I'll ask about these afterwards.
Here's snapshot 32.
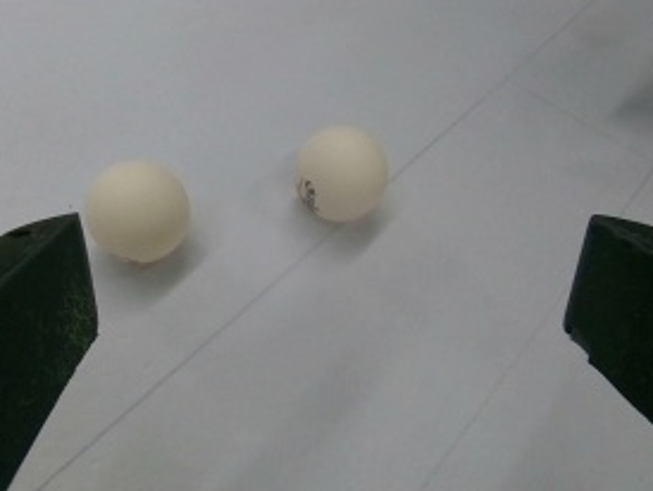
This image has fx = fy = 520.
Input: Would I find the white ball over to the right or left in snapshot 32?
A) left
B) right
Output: A)
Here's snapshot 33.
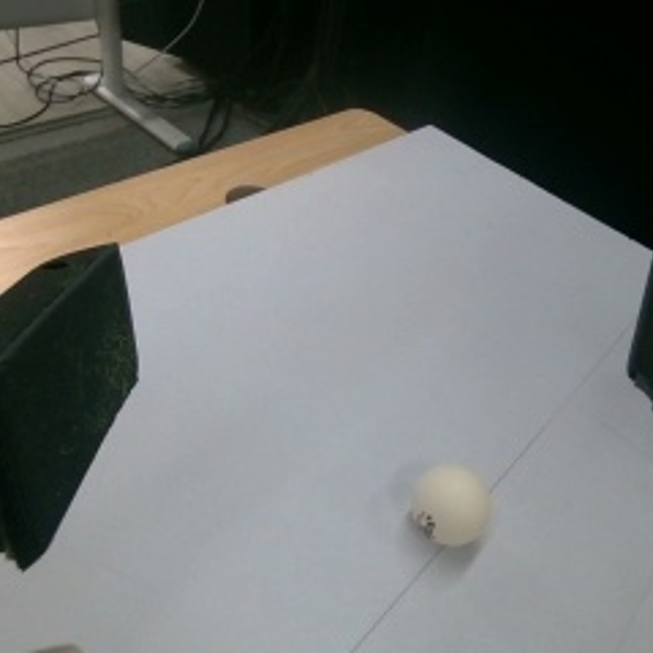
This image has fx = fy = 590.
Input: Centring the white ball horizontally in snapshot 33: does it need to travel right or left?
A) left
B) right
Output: A)
